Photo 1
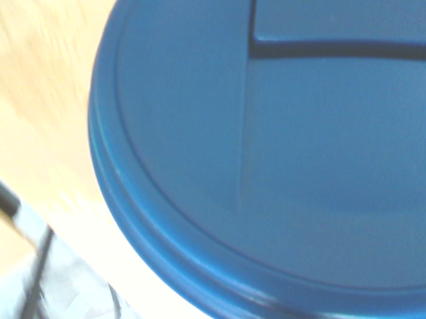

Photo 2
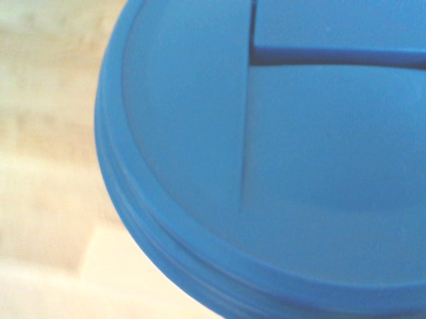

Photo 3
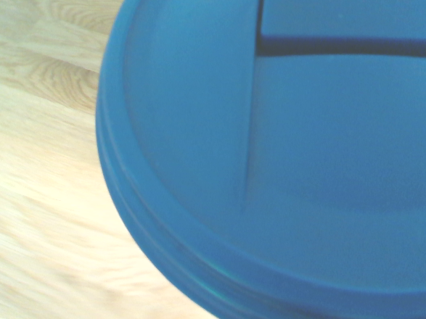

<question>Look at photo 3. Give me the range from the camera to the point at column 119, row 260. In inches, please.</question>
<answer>15.5 in</answer>
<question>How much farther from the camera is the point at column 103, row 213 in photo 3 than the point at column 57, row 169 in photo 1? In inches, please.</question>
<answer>2.2 in</answer>
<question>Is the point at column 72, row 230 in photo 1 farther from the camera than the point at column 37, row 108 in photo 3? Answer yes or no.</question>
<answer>no</answer>
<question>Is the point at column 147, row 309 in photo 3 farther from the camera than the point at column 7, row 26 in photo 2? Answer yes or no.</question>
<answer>no</answer>
